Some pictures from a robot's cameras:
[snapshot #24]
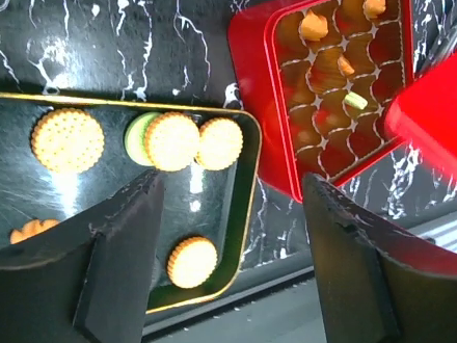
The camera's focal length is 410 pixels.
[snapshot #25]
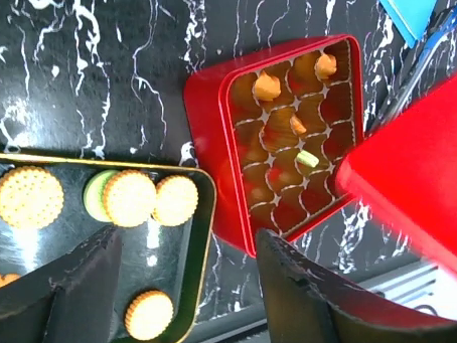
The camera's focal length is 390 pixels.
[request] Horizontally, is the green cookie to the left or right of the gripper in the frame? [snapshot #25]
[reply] left
